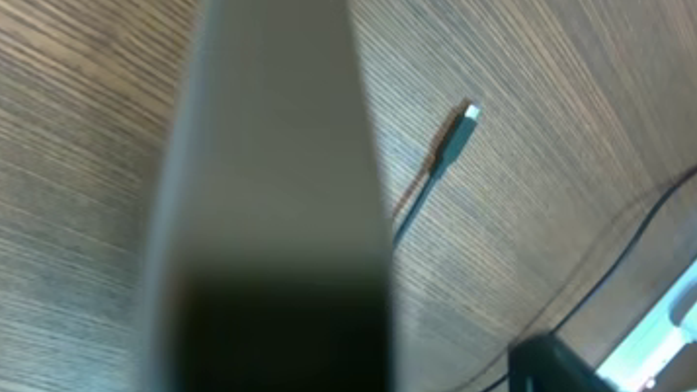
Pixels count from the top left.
How much farther pixel (684, 334) is than pixel (625, 117) from the camera: 165 millimeters.
Of pixel (446, 313) and pixel (614, 324), the one nearer the lens is pixel (446, 313).
Seen from the camera, pixel (553, 78) lies at a depth of 347 millimeters.
The estimated depth of pixel (412, 186) from the camera is 328 millimeters.
